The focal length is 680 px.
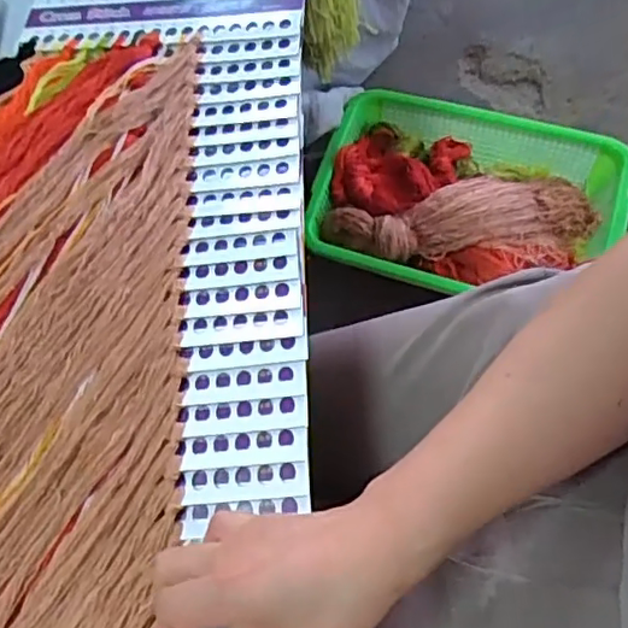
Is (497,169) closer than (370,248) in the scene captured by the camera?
No

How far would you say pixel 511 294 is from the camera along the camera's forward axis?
528mm

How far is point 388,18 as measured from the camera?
103.4cm

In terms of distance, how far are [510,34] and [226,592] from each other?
1.249 metres

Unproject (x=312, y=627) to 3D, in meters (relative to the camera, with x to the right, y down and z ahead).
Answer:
(-0.001, 0.147, 0.325)

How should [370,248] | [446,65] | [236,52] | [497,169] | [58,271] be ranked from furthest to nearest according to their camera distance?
[446,65] → [497,169] → [370,248] → [236,52] → [58,271]

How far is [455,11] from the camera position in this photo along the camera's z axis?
128.7 cm

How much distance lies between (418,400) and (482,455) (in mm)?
182

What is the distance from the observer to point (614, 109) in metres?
1.214

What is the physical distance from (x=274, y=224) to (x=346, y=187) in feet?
2.074

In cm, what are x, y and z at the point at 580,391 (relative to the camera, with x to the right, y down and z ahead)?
(13.1, 3.8, 34.1)

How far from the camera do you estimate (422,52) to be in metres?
1.302

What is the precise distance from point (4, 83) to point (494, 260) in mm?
713

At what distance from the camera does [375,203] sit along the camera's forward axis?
1075 mm

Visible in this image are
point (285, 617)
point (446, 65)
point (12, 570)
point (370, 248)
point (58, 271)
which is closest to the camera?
point (285, 617)

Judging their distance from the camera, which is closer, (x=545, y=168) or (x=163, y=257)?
(x=163, y=257)

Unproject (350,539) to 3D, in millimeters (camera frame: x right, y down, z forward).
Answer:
(17, 109, 333)

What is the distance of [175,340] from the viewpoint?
44.0cm

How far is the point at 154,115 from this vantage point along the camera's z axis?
0.503m

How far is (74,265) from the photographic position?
446 mm

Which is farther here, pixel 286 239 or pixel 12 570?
pixel 286 239

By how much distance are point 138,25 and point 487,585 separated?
19.34 inches

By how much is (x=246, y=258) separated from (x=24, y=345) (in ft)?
0.496
